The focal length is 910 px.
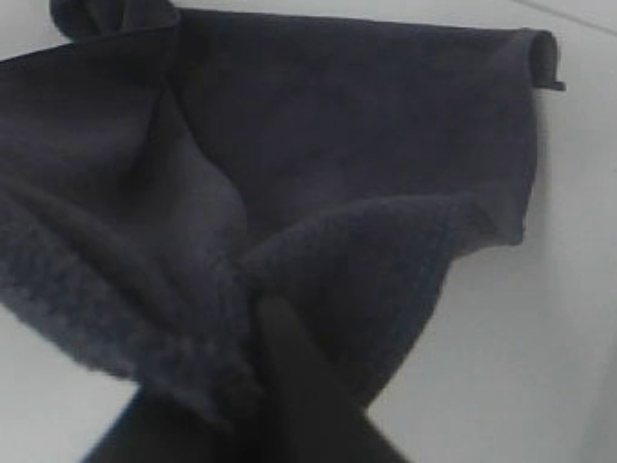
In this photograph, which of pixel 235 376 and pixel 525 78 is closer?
pixel 235 376

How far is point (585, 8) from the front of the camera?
577 mm

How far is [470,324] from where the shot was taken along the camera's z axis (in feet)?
1.724

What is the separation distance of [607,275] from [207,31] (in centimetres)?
27.5

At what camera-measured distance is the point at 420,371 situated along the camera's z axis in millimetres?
519

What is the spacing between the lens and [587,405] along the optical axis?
0.513 metres

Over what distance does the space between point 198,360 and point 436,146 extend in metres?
0.452

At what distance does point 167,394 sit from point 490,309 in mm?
452

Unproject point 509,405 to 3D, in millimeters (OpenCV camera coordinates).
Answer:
(106, 92, 514)

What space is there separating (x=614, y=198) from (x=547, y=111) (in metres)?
0.063

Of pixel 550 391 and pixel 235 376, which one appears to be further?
pixel 550 391

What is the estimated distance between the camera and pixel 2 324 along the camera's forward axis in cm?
52.8

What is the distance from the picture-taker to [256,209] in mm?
525

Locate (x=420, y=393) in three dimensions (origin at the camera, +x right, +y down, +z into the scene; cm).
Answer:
(6.0, 8.7, 51.6)

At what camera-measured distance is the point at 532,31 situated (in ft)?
1.826

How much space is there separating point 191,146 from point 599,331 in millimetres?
250

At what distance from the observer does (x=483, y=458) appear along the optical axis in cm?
50.7

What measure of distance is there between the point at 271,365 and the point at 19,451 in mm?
452

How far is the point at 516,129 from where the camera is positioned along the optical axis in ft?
1.766

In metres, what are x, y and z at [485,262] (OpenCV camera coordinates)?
(0.100, 0.017, 0.535)

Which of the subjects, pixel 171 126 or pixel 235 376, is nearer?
pixel 235 376
